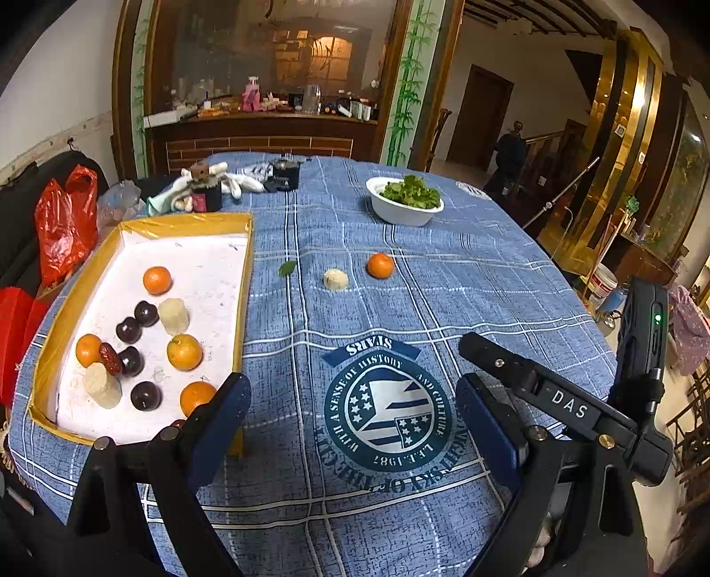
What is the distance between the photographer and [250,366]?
23.7 centimetres

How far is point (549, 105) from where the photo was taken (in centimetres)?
304.7

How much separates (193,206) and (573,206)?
8.026ft

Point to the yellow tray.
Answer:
(246, 249)

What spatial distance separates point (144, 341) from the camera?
0.22m

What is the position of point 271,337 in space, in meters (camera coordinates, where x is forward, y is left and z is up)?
(0.261, 0.082, -0.039)

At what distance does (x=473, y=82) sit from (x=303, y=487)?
5.46 meters

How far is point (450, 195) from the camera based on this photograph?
0.66 metres

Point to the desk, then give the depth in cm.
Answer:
(466,284), 38.1 cm

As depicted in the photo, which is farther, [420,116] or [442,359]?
[420,116]

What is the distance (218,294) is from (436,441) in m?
0.28

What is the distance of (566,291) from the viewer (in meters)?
0.42

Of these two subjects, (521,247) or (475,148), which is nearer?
(521,247)

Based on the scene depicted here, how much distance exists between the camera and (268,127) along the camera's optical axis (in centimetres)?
103.1

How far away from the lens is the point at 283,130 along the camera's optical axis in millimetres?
1057

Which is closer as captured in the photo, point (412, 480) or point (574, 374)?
point (412, 480)

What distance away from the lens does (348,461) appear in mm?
184

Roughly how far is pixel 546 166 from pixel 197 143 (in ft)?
12.67

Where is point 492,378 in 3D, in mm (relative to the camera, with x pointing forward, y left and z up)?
(260, -151, -86)
